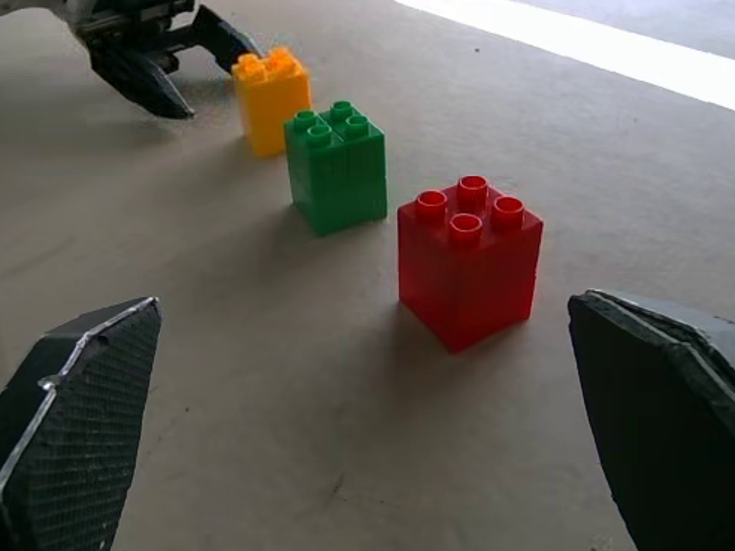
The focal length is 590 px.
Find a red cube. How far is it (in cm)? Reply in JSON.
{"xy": [468, 265], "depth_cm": 16.3}
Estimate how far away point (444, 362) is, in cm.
17.9
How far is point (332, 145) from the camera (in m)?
0.218
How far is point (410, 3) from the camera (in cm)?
44.5
